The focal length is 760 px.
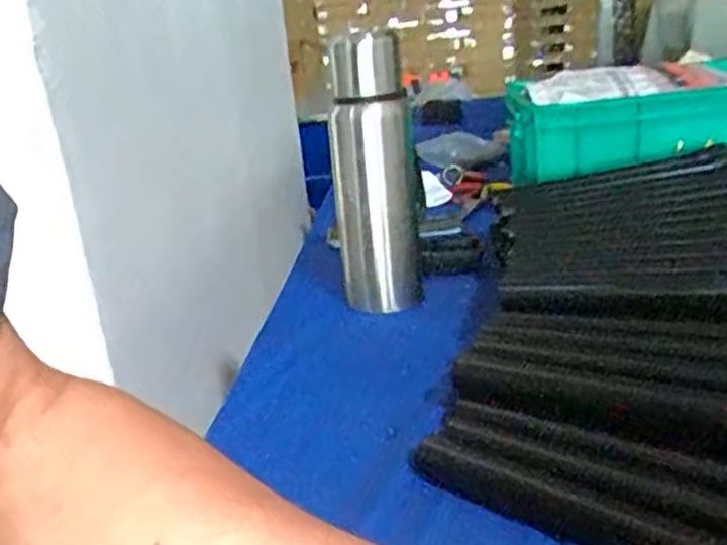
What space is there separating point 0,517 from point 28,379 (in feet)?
0.18

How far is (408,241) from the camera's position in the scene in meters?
0.69

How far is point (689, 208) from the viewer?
755 millimetres

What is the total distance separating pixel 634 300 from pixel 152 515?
0.34m

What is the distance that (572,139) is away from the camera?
2.697 ft

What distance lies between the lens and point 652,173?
29.99 inches

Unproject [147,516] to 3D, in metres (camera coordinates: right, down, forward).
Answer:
(-0.083, 0.094, 0.293)

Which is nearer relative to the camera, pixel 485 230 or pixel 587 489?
pixel 587 489

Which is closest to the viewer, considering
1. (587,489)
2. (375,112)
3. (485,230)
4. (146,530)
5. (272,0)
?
(146,530)

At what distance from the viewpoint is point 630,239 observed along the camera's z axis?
749mm

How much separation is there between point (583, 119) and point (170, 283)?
833 millimetres

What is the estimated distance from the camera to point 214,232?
1.42 m

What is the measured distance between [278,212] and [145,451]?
1.20 metres

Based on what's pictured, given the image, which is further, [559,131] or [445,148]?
[445,148]

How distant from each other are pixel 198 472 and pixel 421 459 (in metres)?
0.16

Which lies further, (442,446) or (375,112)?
(375,112)

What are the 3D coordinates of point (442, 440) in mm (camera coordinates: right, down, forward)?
(45, 96, 432)

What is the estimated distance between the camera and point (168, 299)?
1359 mm

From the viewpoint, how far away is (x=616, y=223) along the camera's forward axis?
77.2 cm

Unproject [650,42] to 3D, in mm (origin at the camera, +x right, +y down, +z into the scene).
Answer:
(842, -673, 2222)

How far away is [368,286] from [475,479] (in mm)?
287

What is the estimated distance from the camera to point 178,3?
3.825 ft

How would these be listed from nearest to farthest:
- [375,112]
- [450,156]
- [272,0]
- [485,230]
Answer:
1. [375,112]
2. [485,230]
3. [450,156]
4. [272,0]
